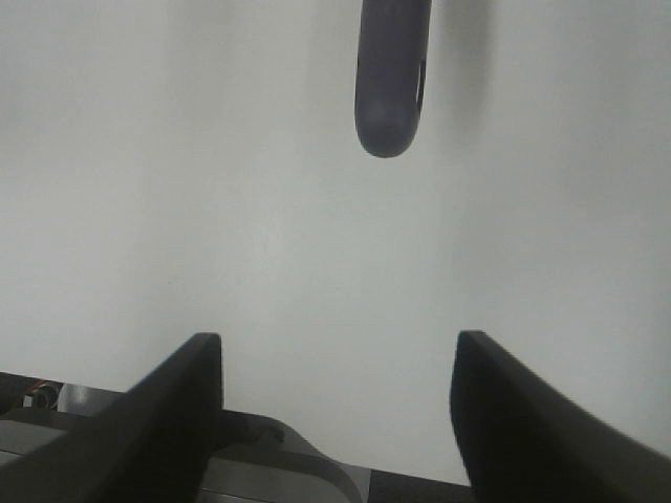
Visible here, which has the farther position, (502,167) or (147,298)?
(147,298)

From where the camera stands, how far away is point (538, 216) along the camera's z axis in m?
0.335

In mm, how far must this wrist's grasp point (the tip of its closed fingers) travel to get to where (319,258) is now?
240

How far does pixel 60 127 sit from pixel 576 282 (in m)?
0.370

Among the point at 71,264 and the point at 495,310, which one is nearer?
the point at 495,310

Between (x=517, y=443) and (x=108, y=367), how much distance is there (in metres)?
0.369

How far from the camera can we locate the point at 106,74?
1.225 feet

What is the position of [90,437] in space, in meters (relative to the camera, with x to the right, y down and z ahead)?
(-0.035, 0.029, 0.075)

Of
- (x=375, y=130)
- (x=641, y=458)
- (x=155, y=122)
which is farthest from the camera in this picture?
(x=155, y=122)

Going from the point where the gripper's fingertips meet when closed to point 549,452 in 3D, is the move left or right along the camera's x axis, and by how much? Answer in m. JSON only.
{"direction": "right", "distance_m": 0.030}

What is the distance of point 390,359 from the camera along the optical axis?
35.7 centimetres

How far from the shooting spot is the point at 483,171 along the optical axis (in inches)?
13.31

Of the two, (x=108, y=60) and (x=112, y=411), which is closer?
(x=112, y=411)

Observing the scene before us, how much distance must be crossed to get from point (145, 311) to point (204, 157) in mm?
120

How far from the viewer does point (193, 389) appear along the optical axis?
3.83 inches

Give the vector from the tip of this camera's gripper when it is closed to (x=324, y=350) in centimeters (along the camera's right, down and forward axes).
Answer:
(-0.8, 5.0, 24.3)

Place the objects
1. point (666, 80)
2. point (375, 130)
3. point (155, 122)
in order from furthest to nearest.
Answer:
point (155, 122) → point (666, 80) → point (375, 130)

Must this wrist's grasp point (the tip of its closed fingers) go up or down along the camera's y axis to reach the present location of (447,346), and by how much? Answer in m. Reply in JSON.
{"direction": "down", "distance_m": 0.044}

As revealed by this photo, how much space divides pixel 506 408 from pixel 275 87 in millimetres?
303

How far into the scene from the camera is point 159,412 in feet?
0.272

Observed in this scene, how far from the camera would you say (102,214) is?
38.2 cm

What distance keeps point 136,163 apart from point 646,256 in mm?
342

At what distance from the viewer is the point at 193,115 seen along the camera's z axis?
36.6cm

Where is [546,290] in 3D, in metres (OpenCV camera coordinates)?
(0.135, 0.037, 0.337)

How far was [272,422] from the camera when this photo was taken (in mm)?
376

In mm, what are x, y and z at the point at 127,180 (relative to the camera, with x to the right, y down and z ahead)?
(-149, -38, 377)

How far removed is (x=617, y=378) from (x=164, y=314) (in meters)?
0.307
